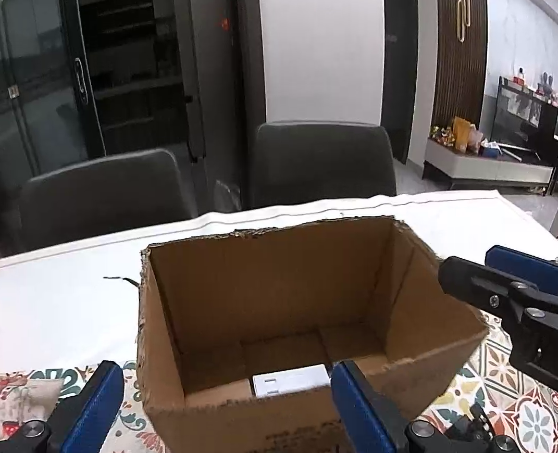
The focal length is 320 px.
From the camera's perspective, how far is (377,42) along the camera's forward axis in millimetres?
1275

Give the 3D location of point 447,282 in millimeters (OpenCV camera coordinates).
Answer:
(81, 23, 136)

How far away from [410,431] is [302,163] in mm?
725

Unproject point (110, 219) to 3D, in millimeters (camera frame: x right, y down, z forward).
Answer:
(-326, -22, 567)

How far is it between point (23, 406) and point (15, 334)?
181mm

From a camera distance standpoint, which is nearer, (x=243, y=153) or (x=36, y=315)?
(x=36, y=315)

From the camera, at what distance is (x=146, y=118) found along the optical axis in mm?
2667

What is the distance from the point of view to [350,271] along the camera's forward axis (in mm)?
311

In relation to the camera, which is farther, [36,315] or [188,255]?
[36,315]

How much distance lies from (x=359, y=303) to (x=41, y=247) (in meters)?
0.607

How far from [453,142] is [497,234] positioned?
2.150 meters

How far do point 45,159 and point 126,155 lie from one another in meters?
0.991

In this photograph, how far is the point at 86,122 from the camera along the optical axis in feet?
3.798

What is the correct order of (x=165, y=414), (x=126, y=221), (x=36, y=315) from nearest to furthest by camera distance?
(x=165, y=414)
(x=36, y=315)
(x=126, y=221)

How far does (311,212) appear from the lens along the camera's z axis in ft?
1.938

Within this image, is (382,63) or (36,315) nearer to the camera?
(36,315)

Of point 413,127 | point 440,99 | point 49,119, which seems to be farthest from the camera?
point 413,127

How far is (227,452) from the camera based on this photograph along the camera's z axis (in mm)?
177

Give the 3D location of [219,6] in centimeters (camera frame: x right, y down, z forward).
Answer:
(-21.6, -102.0, 119.5)

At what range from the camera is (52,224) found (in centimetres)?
53.3

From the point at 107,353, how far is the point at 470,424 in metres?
0.403

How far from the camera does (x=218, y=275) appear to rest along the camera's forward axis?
26.9 cm

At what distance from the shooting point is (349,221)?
0.914ft
